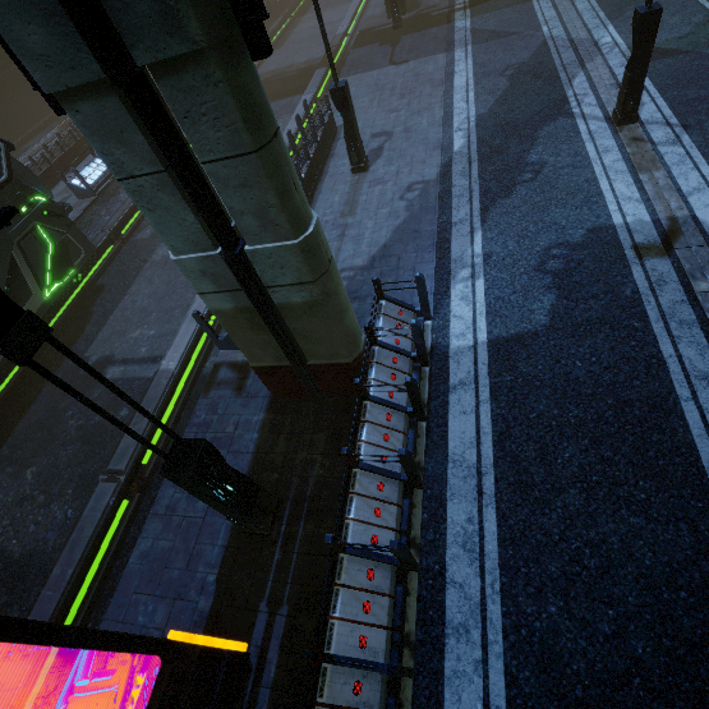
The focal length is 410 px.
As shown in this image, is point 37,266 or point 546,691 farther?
point 37,266

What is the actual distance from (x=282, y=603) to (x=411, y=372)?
4301 millimetres

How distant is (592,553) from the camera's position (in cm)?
533

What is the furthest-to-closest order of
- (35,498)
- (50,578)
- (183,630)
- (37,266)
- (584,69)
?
(584,69), (37,266), (35,498), (50,578), (183,630)

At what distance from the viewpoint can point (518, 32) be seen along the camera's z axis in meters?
17.4

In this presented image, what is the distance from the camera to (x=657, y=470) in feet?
18.8

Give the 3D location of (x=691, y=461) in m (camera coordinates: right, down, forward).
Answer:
(4.78, 1.53, 5.69)

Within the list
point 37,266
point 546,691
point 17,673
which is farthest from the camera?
point 37,266

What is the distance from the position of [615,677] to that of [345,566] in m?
3.31

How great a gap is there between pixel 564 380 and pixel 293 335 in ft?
15.3

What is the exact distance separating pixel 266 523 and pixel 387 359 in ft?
11.3

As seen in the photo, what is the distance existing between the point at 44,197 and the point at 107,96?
11.8m

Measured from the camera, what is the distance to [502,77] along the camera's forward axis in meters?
15.1

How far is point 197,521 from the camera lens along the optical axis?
7.15 m

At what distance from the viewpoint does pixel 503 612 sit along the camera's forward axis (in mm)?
5186

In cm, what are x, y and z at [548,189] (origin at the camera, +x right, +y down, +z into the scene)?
(490, -414, 1033)

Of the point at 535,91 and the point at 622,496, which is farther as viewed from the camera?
the point at 535,91

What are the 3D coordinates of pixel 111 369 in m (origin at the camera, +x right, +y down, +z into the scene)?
(-7.19, 0.47, 12.22)

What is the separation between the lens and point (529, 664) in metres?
4.80

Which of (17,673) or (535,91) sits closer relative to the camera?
(17,673)

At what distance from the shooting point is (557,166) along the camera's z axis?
10.8 m

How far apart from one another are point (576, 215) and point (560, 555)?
24.8 feet

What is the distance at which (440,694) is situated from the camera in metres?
4.85
